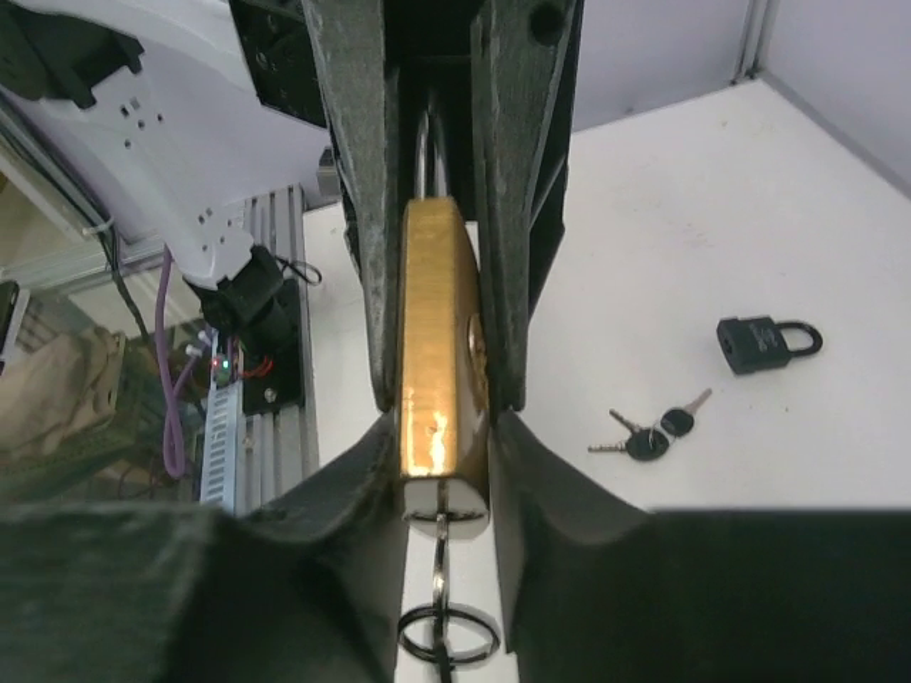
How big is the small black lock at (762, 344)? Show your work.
Actual size: about 9.5 cm
Edges: (722, 347), (821, 341)
Size in pixels = sqrt((821 - 722)^2 + (347 - 341)^2) = 99 px
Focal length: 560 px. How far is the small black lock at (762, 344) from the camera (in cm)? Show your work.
Distance from the camera = focal length * actual size / size in pixels = 560 * 9.5 / 99 = 53.7 cm
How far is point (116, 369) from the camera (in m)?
0.95
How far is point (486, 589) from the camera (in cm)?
45.6
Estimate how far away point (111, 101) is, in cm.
39.5
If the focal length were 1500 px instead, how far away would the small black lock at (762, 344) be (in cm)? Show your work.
Distance from the camera = focal length * actual size / size in pixels = 1500 * 9.5 / 99 = 143.9 cm
